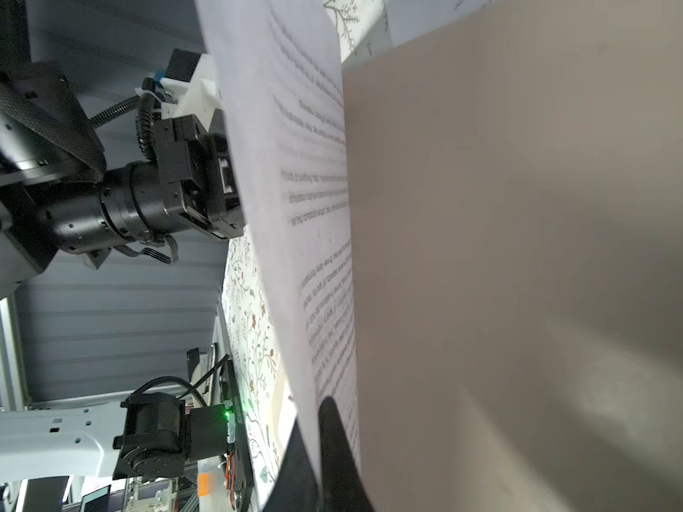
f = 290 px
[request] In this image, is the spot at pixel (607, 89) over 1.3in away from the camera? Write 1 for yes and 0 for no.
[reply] 1
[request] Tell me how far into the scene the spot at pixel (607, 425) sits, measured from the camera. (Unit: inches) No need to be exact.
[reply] 3in
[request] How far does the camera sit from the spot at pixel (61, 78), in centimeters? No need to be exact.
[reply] 18cm
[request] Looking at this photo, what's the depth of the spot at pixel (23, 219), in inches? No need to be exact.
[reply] 7in
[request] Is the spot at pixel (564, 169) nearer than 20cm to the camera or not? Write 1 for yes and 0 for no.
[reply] 1
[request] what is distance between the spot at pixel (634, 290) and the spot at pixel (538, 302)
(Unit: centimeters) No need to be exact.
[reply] 2cm
